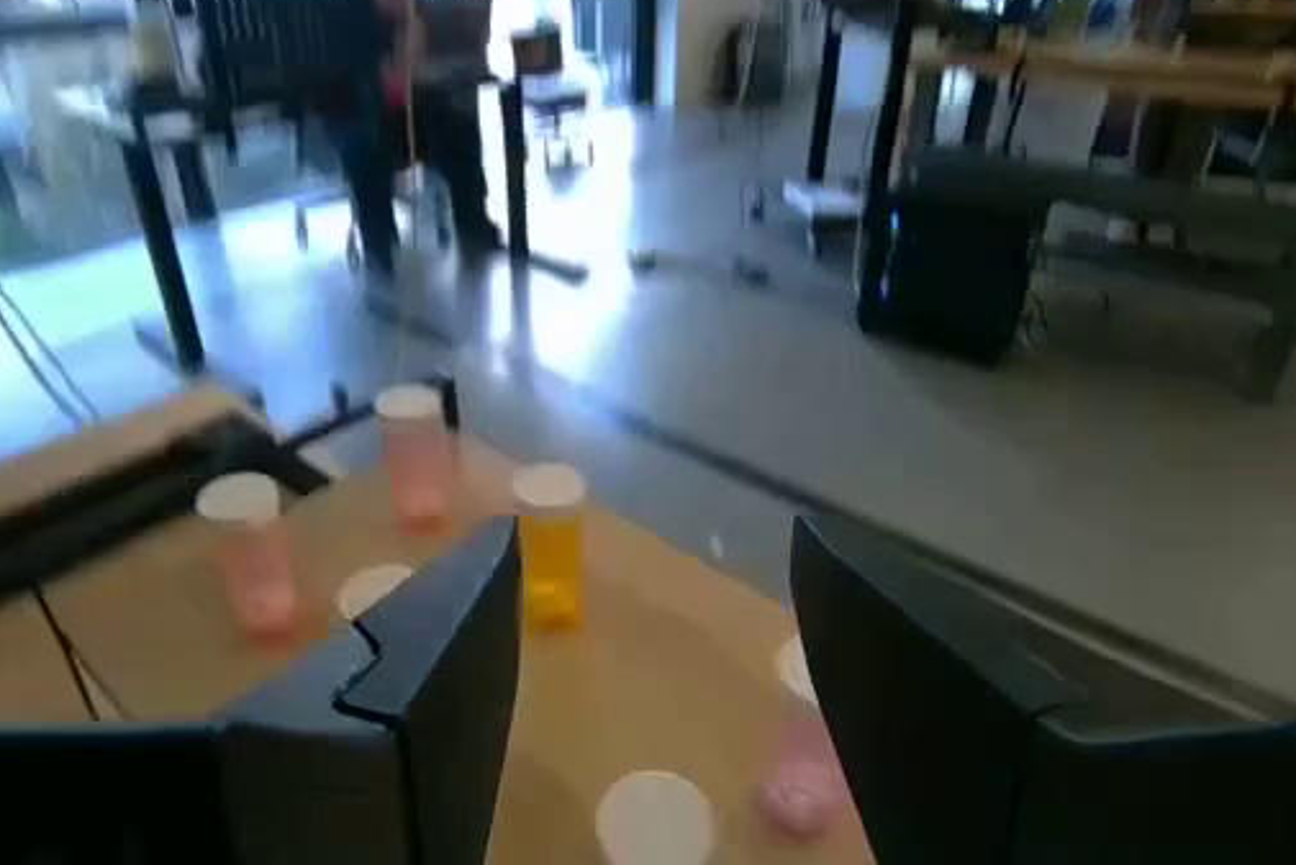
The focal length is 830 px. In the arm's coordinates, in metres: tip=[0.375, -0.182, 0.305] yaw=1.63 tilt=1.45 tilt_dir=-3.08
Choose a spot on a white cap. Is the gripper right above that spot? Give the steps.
White cap: at (242, 494)
Spot straight below the gripper: below the picture
Offset right in the picture ≈ -0.137 m
Offset up in the picture ≈ 0.157 m
Picture right, in the arm's axes = (cos(yaw), sin(yaw)) = (cos(1.63), sin(1.63)) = (-0.059, 0.998)
Picture up, in the arm's axes = (-sin(yaw), cos(yaw)) = (-0.998, -0.059)
Move = offset right × picture right + offset up × picture up = -0.137 × (-0.059, 0.998) + 0.157 × (-0.998, -0.059) = (-0.149, -0.146) m
Goal = tip + move = (0.375, -0.182) + (-0.149, -0.146) = (0.226, -0.328) m
Length of the move = √((-0.149)² + (-0.146)²) = 0.209 m
Lined up (within 0.02 m)? 0.209 ≥ 0.02, so no
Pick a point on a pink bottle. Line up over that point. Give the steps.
Pink bottle: at (417, 440)
Spot straight below the gripper: below the picture
Offset right in the picture ≈ -0.087 m
Offset up in the picture ≈ 0.213 m
Picture right, in the arm's axes = (cos(yaw), sin(yaw)) = (cos(1.63), sin(1.63)) = (-0.059, 0.998)
Picture up, in the arm's axes = (-sin(yaw), cos(yaw)) = (-0.998, -0.059)
Move = offset right × picture right + offset up × picture up = -0.087 × (-0.059, 0.998) + 0.213 × (-0.998, -0.059) = (-0.207, -0.099) m
Goal = tip + move = (0.375, -0.182) + (-0.207, -0.099) = (0.168, -0.281) m
Length of the move = √((-0.207)² + (-0.099)²) = 0.229 m
Lined up to begin with (within 0.02 m)? 0.229 ≥ 0.02, so no
